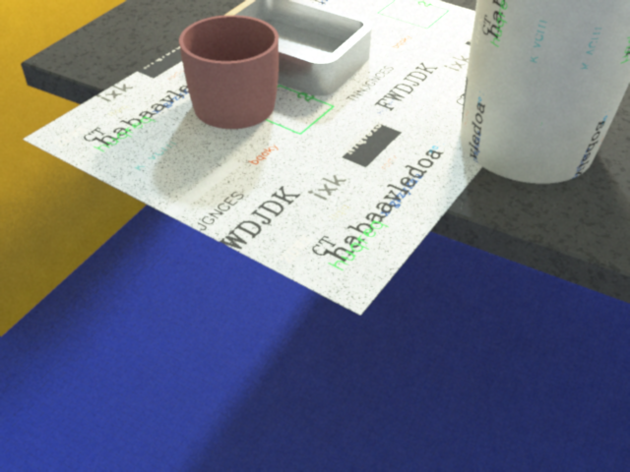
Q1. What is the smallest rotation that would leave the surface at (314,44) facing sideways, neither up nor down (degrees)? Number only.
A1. 90

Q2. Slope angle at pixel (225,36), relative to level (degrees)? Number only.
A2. 88

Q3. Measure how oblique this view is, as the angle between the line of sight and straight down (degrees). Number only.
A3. 46

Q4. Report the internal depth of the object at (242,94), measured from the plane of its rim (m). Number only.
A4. 0.07

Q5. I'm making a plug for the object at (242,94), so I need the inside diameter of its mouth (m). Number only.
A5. 0.08

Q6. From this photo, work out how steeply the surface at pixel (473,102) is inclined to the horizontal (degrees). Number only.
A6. 86

